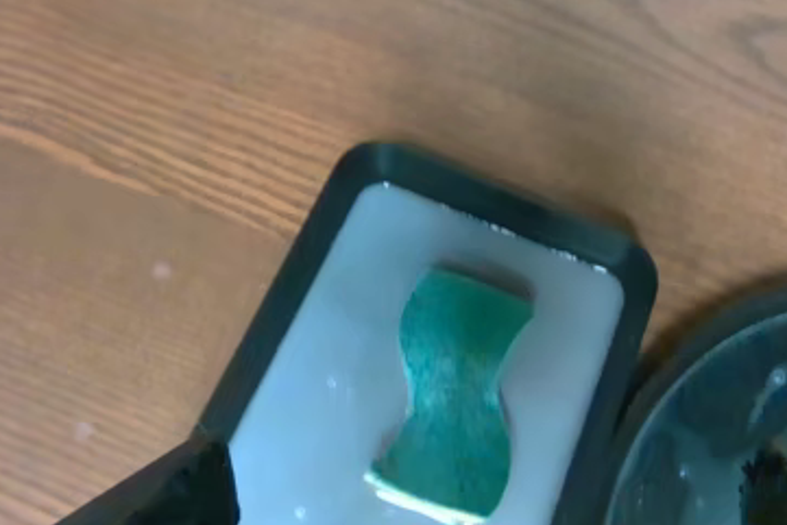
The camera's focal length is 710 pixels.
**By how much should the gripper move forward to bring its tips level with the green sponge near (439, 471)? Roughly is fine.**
Around 185 mm.

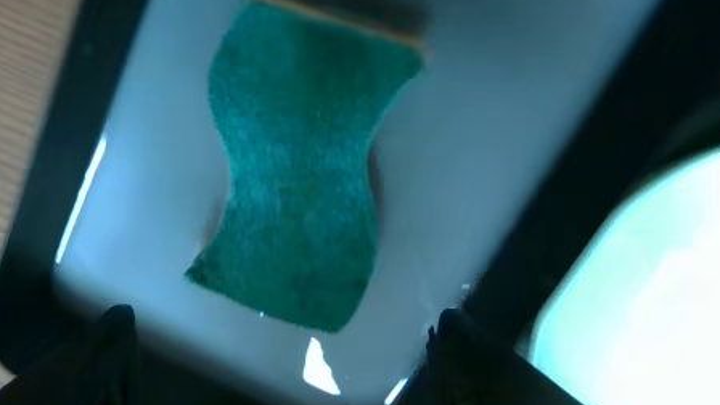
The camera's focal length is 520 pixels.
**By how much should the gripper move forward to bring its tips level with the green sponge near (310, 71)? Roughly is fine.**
Around 100 mm.

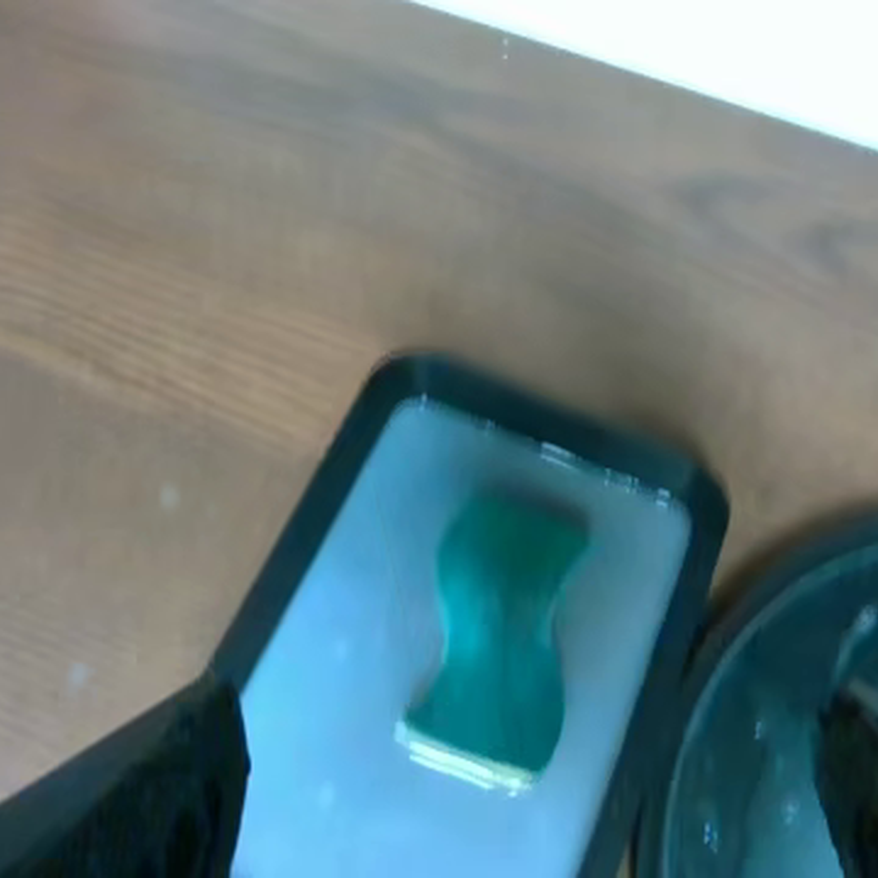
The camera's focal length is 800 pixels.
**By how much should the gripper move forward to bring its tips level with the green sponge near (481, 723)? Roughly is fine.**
Around 179 mm.

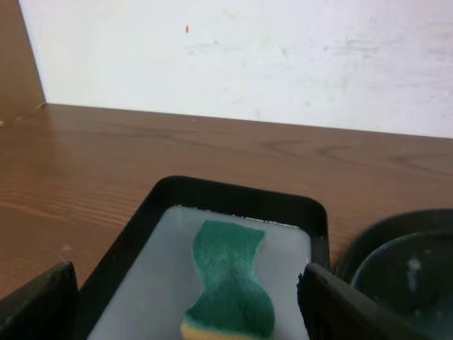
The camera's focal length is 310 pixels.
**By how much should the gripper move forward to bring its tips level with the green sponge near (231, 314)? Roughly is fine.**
Around 88 mm.

